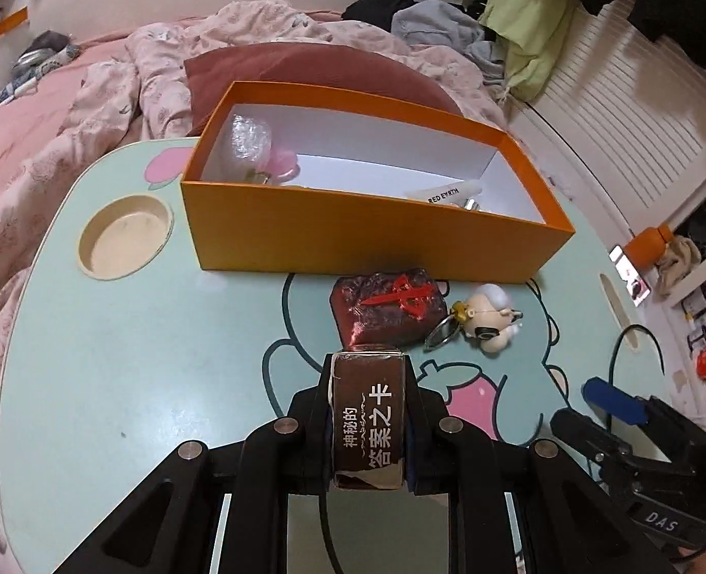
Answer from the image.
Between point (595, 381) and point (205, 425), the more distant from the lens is point (595, 381).
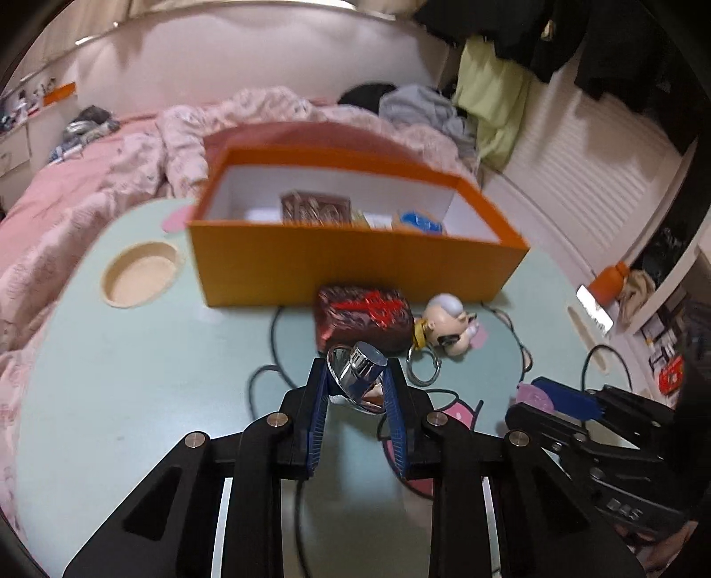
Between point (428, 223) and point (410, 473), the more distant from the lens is point (428, 223).
